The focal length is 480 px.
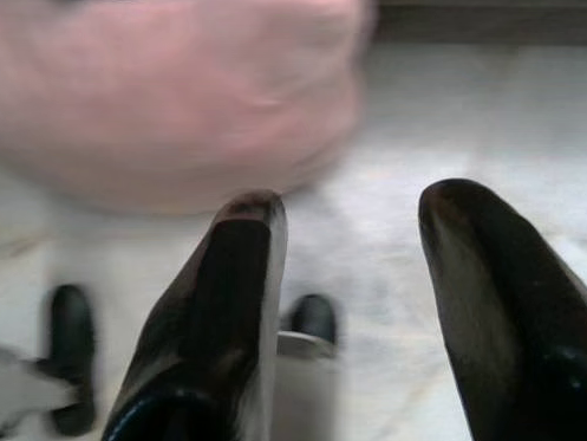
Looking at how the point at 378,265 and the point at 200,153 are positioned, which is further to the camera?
the point at 378,265

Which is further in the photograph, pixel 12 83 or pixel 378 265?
pixel 378 265

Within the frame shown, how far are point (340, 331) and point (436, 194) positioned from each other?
0.571m

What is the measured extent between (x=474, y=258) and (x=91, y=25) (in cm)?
38.6

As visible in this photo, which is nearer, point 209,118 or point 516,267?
point 516,267

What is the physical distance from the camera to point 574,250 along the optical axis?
2.065 feet

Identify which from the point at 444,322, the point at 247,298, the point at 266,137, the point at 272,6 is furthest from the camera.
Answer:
the point at 266,137

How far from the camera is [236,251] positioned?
0.069 meters

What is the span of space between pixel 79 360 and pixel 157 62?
1.422ft

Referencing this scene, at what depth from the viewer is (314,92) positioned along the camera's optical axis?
40.8cm

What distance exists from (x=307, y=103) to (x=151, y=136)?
0.457ft

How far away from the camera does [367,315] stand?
639 mm

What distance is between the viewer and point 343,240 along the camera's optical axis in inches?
25.50

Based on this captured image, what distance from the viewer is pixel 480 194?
3.36 inches

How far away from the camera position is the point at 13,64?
0.380 metres

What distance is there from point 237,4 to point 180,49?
0.057m

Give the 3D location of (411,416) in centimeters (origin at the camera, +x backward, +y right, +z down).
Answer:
(-63.1, 15.2, 25.3)

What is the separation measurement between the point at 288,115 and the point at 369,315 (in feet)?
1.070

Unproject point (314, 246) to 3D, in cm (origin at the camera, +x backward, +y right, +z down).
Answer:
(-65.1, 2.8, 3.4)

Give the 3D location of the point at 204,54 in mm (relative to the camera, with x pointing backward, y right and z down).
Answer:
(-360, -68, -127)

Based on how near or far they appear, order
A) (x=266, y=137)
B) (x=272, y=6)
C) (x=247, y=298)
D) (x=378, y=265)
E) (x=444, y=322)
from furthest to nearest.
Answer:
(x=378, y=265)
(x=266, y=137)
(x=272, y=6)
(x=444, y=322)
(x=247, y=298)

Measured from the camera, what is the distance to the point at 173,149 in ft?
1.397

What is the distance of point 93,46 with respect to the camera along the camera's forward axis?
1.212 ft
